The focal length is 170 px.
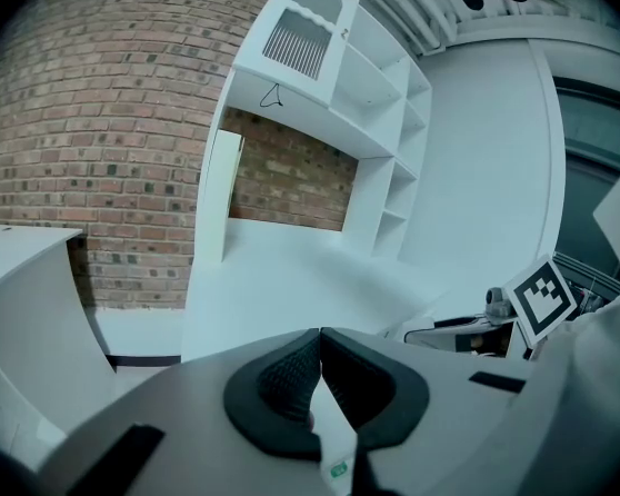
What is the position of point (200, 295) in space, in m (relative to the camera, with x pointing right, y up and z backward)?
(-0.195, -0.084, -0.264)

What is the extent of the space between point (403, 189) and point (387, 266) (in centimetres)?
49.9

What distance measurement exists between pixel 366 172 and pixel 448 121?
86.6 centimetres

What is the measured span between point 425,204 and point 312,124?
0.920m

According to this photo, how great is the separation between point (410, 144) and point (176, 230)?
4.245 ft

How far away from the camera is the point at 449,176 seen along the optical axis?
2.821 feet

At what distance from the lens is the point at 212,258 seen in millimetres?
401

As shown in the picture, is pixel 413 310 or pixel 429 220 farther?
pixel 429 220

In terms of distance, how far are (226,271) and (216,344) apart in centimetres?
21.2

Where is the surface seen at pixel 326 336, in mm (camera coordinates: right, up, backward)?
(10, -54, -96)

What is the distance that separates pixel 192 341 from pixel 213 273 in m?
0.201

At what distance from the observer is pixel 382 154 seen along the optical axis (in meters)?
0.678

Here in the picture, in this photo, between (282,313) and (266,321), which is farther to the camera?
(282,313)

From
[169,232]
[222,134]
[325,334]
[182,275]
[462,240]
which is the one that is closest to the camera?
[325,334]

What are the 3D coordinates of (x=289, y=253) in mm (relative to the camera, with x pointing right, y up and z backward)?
(-74, -18, -601)

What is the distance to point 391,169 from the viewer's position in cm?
67.7

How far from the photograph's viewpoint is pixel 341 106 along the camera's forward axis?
0.686 meters

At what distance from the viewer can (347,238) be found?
90.0 centimetres

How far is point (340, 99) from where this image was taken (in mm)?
669

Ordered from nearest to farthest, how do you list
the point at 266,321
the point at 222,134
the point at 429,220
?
the point at 266,321, the point at 222,134, the point at 429,220

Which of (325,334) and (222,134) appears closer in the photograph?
(325,334)

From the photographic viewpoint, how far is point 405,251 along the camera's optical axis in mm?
1117

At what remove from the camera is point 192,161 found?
53.6cm
